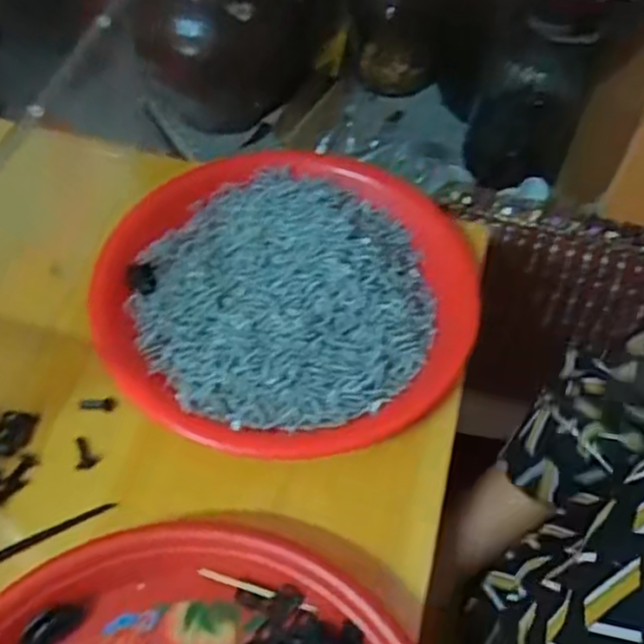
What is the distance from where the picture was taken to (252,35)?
1015mm

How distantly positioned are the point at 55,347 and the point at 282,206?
0.168 metres

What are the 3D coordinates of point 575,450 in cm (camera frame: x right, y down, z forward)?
(14.3, 7.2, 38.8)

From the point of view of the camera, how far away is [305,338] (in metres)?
0.392

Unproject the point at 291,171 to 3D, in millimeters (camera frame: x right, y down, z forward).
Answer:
(-22, -105, 479)

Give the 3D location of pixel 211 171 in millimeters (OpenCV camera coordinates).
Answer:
(-77, -105, 477)

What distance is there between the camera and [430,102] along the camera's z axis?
1271 mm

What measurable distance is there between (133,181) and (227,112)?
687mm

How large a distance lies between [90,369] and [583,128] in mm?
803

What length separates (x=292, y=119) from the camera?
1.175m

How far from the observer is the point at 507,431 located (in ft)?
3.027

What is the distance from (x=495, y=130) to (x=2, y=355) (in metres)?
0.998

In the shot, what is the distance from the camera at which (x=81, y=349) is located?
41.3cm

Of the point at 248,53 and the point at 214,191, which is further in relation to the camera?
the point at 248,53

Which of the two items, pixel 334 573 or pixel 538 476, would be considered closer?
pixel 334 573

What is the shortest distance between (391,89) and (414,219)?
97.8cm

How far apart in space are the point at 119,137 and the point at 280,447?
1.035m

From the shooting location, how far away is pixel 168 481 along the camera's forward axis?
0.356 metres

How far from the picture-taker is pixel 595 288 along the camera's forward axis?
0.836m

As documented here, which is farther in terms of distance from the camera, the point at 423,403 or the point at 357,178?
the point at 357,178

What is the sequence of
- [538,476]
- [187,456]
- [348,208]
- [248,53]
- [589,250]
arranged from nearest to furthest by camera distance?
[187,456]
[538,476]
[348,208]
[589,250]
[248,53]

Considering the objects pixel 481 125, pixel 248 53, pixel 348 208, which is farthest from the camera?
pixel 481 125

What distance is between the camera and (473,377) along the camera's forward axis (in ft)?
3.081
